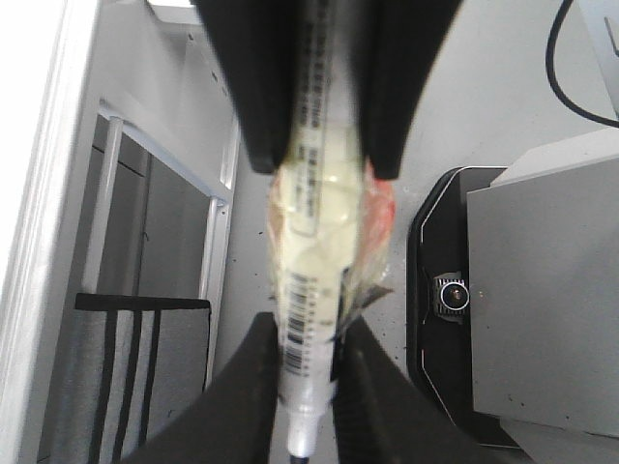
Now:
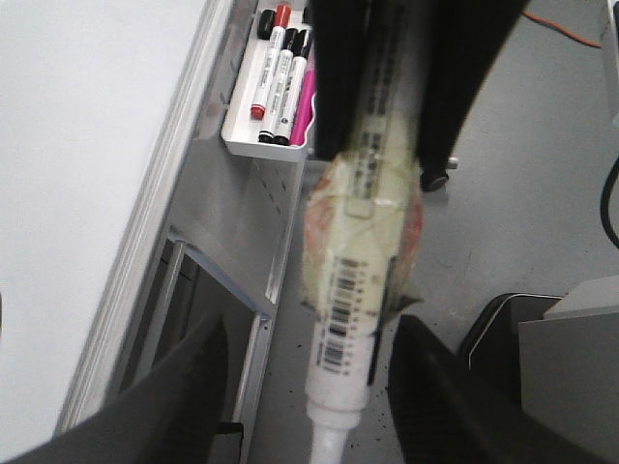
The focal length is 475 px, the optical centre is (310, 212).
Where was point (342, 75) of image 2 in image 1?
moved
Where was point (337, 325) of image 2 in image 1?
moved
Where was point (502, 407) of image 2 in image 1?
on the gripper
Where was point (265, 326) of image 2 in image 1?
[222, 211]
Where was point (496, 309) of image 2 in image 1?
[446, 183]
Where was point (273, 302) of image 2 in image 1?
[228, 187]
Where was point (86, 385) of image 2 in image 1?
[28, 256]
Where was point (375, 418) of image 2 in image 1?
hidden
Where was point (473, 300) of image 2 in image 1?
[425, 176]
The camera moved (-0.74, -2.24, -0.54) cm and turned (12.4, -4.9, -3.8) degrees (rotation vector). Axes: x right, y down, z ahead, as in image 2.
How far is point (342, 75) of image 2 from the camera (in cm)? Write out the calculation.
In image 1: it moved, so can't triangulate
Estimated depth ≈ 8.6 cm
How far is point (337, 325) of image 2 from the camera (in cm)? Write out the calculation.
In image 1: it moved, so can't triangulate
Estimated depth ≈ 9.5 cm
